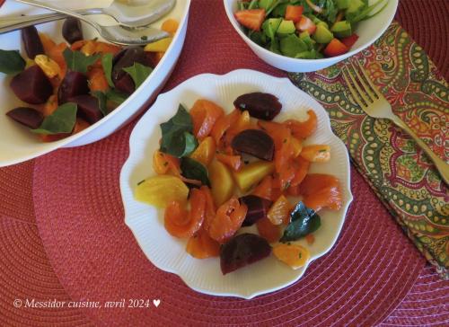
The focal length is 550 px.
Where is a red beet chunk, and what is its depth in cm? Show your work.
Pixel: (242, 251)
Edges: (220, 261), (267, 242)
Span in pixels = √((267 - 220)² + (261 - 242)²) = 51 px
True span ≈ 4.7 cm
Distance = focal length · true span / span in pixels = 550 · 4.7 / 51 = 50.7 cm
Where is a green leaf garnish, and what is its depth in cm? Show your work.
Pixel: (178, 135)
Edges: (176, 156), (180, 104)
Span in pixels = √((180 - 176)² + (156 - 104)²) = 52 px
True span ≈ 5.3 cm
Distance = focal length · true span / span in pixels = 550 · 5.3 / 52 = 56.1 cm
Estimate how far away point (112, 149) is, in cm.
60.1
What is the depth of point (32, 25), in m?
0.609
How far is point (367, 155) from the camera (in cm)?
56.2
